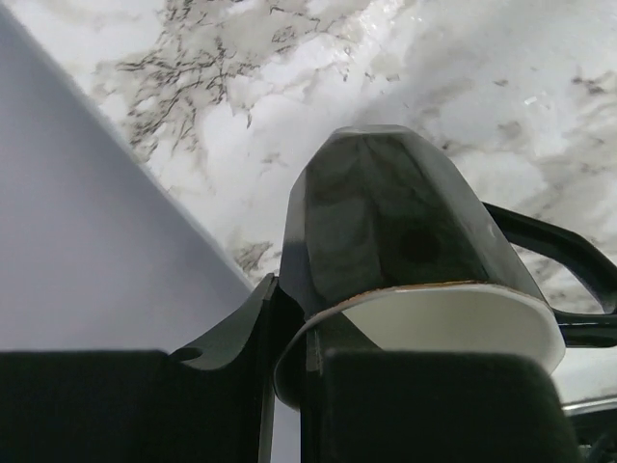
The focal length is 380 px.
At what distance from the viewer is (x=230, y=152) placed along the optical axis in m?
0.253

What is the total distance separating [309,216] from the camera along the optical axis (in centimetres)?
12.3

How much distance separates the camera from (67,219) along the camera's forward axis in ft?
0.848

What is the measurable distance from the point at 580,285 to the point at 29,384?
27.8 cm

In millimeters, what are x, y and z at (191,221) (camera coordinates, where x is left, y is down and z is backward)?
(95, -12, -296)

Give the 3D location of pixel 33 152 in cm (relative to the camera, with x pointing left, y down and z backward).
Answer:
(19.3, -5.8, -25.9)

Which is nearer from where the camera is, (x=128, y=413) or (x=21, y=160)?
(x=128, y=413)

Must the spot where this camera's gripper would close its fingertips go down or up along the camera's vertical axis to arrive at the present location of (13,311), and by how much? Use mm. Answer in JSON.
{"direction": "down", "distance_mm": 25}

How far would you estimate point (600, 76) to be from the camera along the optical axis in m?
0.176

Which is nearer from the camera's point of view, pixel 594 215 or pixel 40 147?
pixel 594 215

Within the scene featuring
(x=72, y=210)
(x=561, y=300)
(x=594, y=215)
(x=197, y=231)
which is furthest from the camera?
(x=197, y=231)

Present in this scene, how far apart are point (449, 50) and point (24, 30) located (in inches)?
10.65

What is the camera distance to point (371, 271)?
0.311ft

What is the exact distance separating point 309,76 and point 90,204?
18.5 cm

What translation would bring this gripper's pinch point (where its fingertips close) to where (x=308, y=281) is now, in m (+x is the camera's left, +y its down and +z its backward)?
(-0.006, -0.006, 0.045)

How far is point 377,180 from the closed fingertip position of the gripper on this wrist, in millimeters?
53

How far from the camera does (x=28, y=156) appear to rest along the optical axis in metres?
0.256

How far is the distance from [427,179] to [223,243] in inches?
8.12

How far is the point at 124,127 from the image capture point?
0.873 ft

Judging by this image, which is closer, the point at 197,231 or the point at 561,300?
the point at 561,300

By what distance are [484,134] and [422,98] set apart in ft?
0.127

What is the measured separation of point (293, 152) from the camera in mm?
240

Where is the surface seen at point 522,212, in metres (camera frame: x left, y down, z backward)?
(-0.123, -0.014, -0.219)

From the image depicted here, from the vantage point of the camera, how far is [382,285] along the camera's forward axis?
0.091 metres

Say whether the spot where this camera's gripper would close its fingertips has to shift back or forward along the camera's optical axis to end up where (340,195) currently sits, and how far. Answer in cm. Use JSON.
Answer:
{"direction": "back", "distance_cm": 2.6}

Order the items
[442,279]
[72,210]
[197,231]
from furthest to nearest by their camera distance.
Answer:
[197,231] → [72,210] → [442,279]
